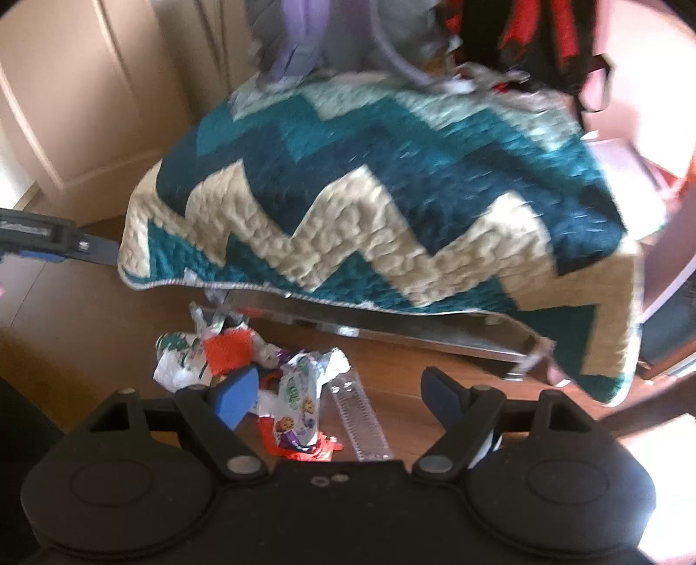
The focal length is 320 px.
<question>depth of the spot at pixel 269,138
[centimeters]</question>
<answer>Maybe 37.0 cm.</answer>
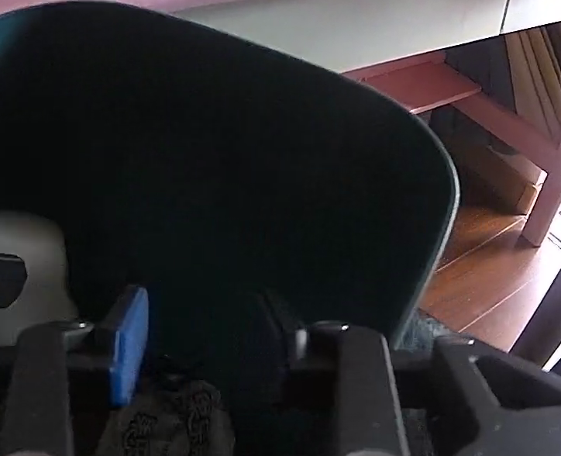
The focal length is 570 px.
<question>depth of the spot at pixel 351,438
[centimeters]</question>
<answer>Maybe 6.7 cm.</answer>
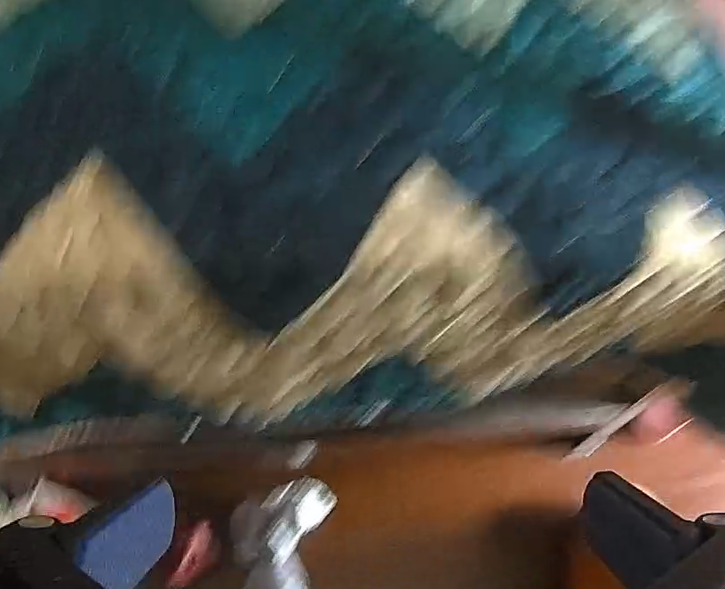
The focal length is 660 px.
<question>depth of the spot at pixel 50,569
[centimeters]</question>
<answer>Maybe 7.9 cm.</answer>
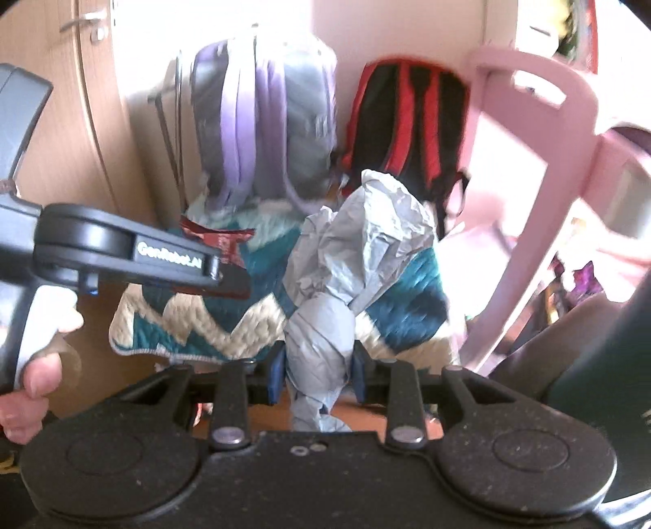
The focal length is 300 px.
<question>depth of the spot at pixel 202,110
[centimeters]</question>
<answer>Maybe 55.6 cm.</answer>
